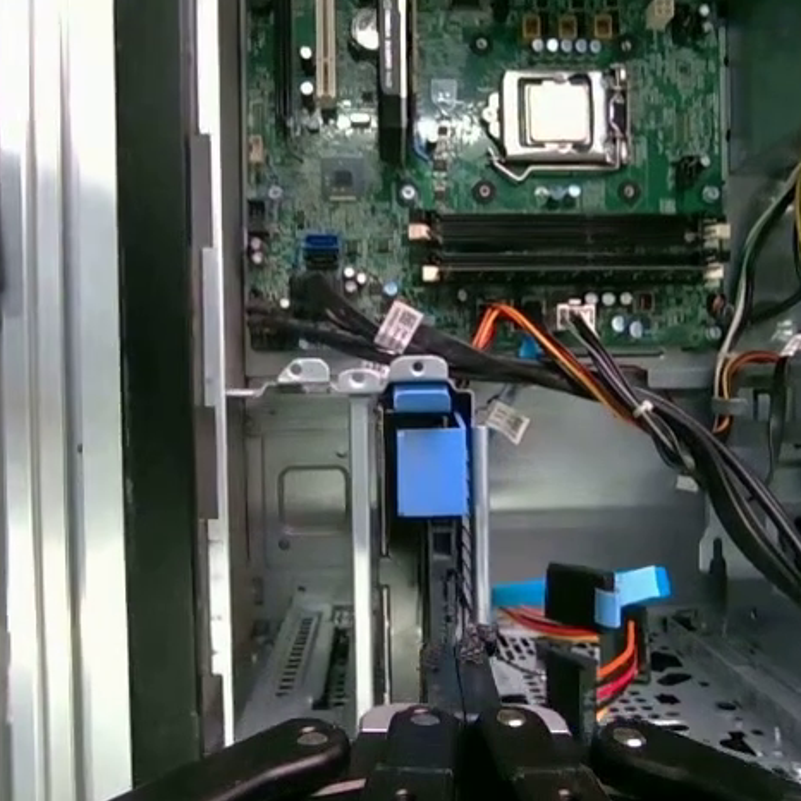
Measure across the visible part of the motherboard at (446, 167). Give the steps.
Real size ≈ 24.4 cm
Edge pixels: (246, 167), (722, 167)
Size in the image = 722 − 246 = 476 px
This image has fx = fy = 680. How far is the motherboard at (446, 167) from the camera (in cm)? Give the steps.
Distance from the camera = focal length × real size ÷ size in the image = 680 × 24.4 ÷ 476 = 34.9 cm
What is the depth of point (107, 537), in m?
0.356
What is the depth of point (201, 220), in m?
0.189
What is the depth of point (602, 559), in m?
0.369
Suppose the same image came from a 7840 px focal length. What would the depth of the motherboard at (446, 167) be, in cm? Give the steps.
Distance from the camera = focal length × real size ÷ size in the image = 7840 × 24.4 ÷ 476 = 401.9 cm
